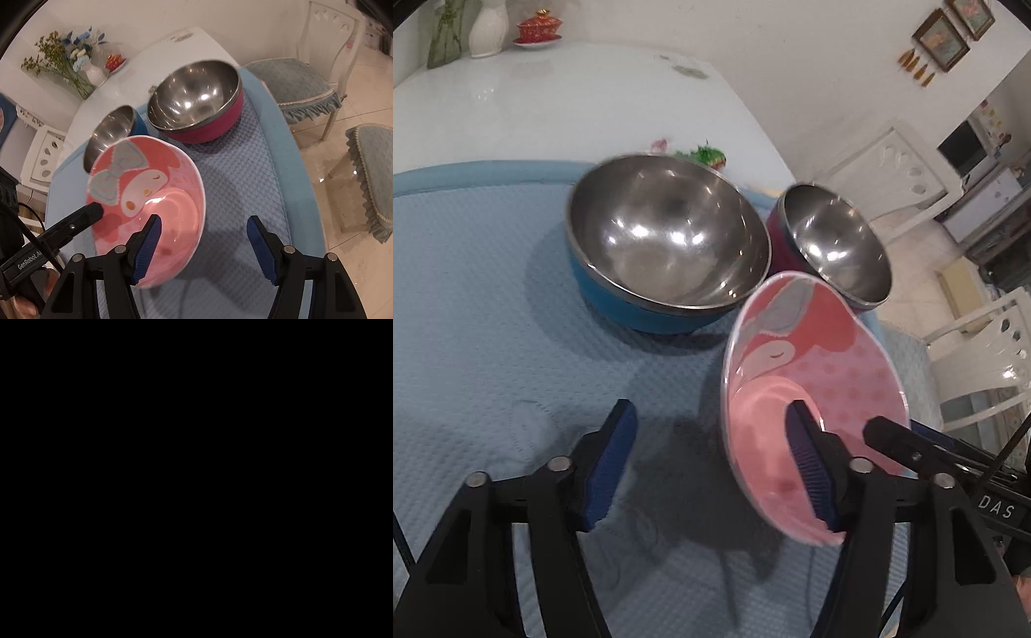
The range from the camera to the surface at (189, 210) is 16.3 centimeters.
The range from the camera to the surface at (134, 219) is 17.0 centimeters.
The range from the camera to the surface at (108, 154) is 15.1 centimeters.
The range from the camera to the surface at (138, 140) is 14.9 centimeters.
